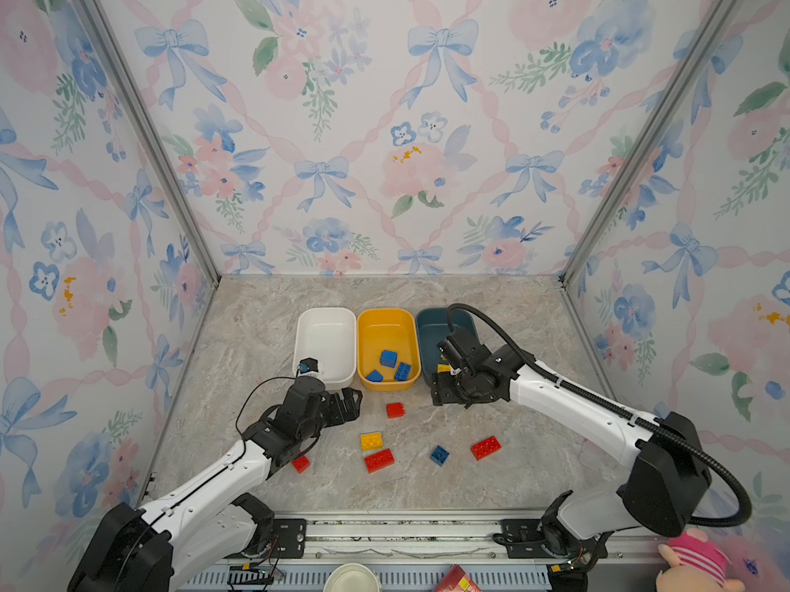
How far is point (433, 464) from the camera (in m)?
0.848
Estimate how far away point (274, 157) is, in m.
0.951
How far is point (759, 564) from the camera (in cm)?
65.2
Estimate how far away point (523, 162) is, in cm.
96.9
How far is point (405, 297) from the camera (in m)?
1.180
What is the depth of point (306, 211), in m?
1.084
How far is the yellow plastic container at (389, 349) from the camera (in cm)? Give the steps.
Edges: (389, 308), (389, 390)
Actual size: about 24.1 cm
Apparent size = 390 - 308 = 82 px
Focal length: about 370 px
Distance = focal length * actual size / apparent size = 370 * 24.1 / 82 = 108.7 cm
